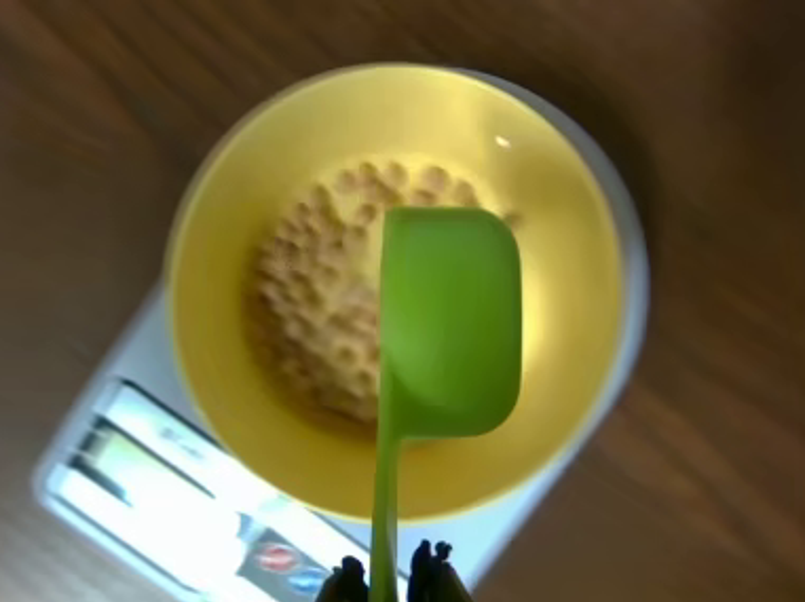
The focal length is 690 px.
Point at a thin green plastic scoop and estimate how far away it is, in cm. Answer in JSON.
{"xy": [448, 250], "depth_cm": 11.5}
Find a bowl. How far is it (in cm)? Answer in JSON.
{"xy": [387, 108], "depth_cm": 18.6}
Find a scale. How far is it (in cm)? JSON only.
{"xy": [138, 478], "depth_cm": 24.9}
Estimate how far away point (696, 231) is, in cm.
25.4
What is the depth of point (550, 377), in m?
0.20
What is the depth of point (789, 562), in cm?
26.5
